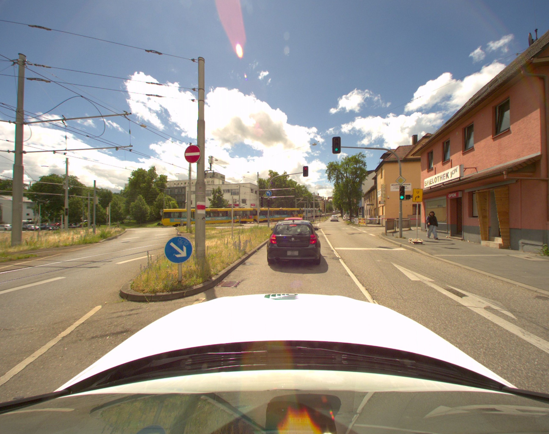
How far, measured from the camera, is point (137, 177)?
7158cm

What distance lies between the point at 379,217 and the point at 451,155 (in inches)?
758

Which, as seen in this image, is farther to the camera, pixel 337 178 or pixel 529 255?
pixel 337 178

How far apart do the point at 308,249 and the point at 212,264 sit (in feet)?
9.16

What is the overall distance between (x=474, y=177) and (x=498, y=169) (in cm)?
115

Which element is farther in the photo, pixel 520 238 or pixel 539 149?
pixel 520 238

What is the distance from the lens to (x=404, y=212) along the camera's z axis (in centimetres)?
2694

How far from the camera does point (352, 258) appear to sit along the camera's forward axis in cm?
744

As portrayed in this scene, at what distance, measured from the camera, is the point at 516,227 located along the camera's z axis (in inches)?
313

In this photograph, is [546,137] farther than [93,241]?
No

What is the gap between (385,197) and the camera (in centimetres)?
2732

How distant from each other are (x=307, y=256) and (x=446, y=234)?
11.9 meters

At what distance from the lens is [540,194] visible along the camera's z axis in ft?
23.1

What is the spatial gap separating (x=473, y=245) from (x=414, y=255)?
4131 millimetres

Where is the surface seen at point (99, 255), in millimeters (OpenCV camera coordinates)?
(-7809, 1720, 8983)

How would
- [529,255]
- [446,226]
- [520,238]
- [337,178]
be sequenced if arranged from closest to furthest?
[529,255] → [520,238] → [446,226] → [337,178]

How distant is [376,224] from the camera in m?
30.5

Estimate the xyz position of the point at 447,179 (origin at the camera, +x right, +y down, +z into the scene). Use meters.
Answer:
(9.22, -1.97, 11.17)

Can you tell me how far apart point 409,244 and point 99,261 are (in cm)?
1298

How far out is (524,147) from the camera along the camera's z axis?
7605 millimetres

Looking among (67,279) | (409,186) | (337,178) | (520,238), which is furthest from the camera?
(337,178)

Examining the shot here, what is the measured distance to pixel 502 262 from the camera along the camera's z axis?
6165mm

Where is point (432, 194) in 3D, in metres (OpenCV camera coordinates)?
(10.40, -1.42, 13.90)
